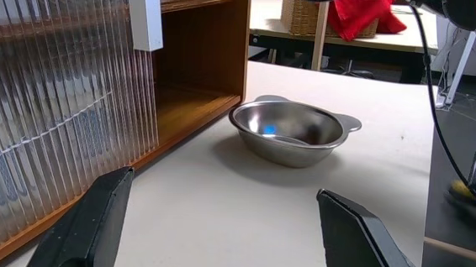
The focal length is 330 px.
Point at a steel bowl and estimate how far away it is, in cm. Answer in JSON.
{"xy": [292, 133], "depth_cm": 43.1}
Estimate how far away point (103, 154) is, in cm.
30.5
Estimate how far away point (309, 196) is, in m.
0.325
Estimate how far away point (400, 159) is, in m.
0.384
